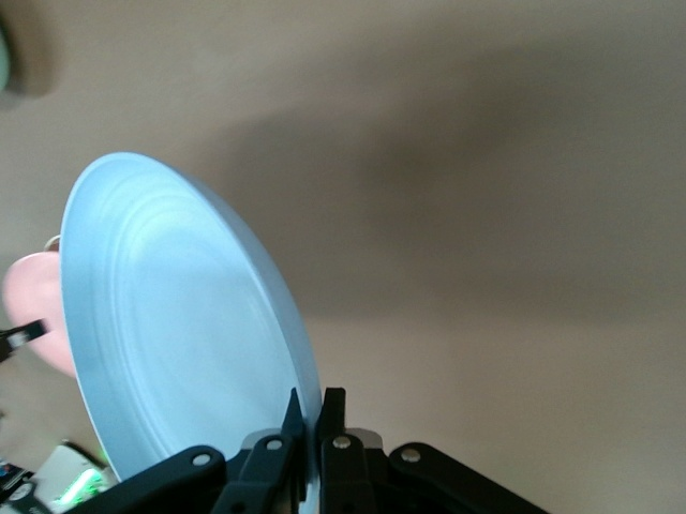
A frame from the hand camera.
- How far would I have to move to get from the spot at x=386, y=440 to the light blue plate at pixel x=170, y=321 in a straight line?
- ~0.342 meters
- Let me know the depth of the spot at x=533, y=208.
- ~0.295 meters
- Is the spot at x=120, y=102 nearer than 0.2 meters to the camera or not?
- no
